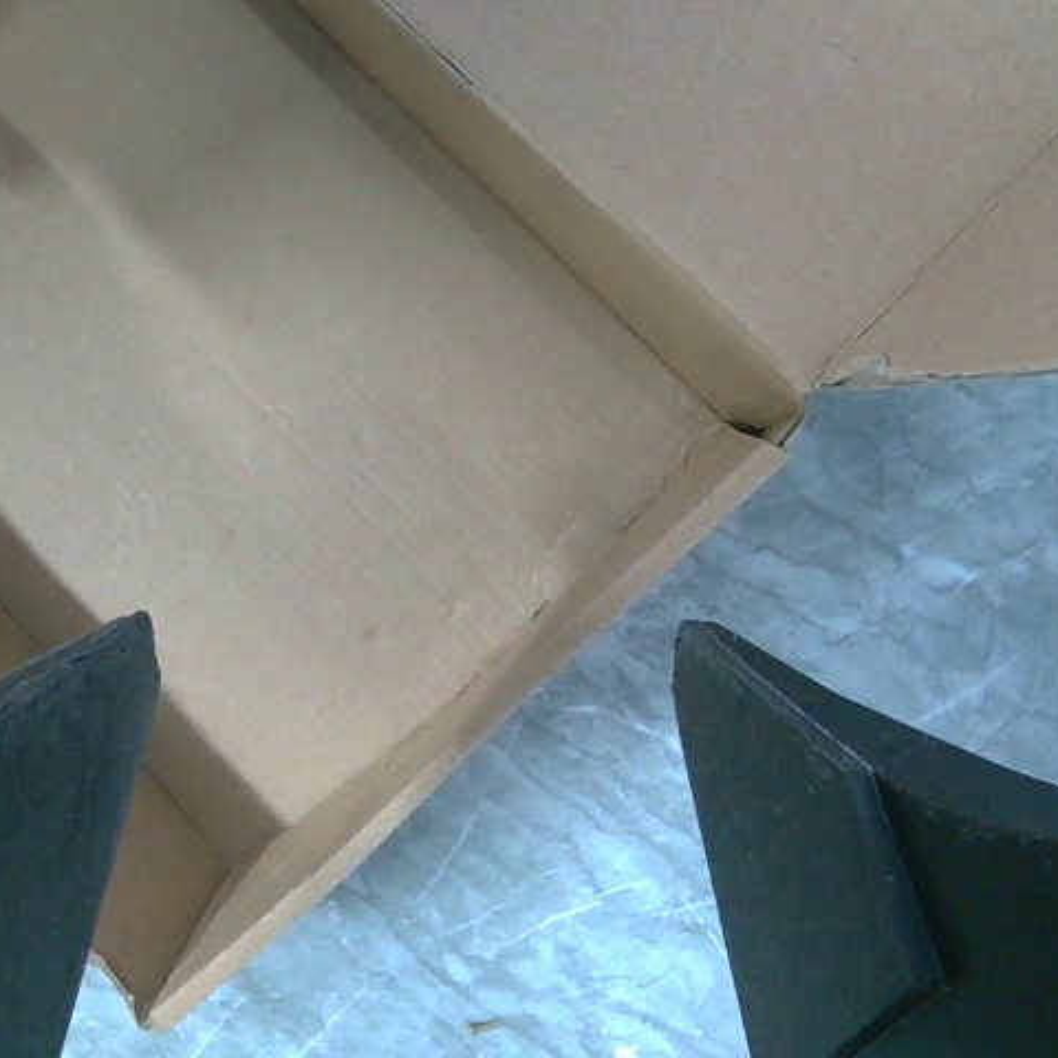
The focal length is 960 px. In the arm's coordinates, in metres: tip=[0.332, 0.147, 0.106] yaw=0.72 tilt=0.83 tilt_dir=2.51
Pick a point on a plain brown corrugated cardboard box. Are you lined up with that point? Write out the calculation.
Plain brown corrugated cardboard box: at (139, 347)
Going straight down, the gripper lands at: (519, 573)
Error right in the image ≈ -0.104 m
Error up in the image ≈ 0.059 m
Image right, in the arm's axes = (cos(yaw), sin(yaw)) = (cos(0.72), sin(0.72)) = (0.752, 0.659)
Image up, in the arm's axes = (-sin(yaw), cos(yaw)) = (-0.659, 0.752)
Move = error right * image right + error up * image up = -0.104 * (0.752, 0.659) + 0.059 * (-0.659, 0.752) = (-0.117, -0.024) m
Target = tip + move = (0.332, 0.147) + (-0.117, -0.024) = (0.215, 0.123) m
Length of the move = sqrt((-0.117)^2 + (-0.024)^2) = 0.119 m
Lined up (within 0.02 m)? 0.119 >= 0.02, so no
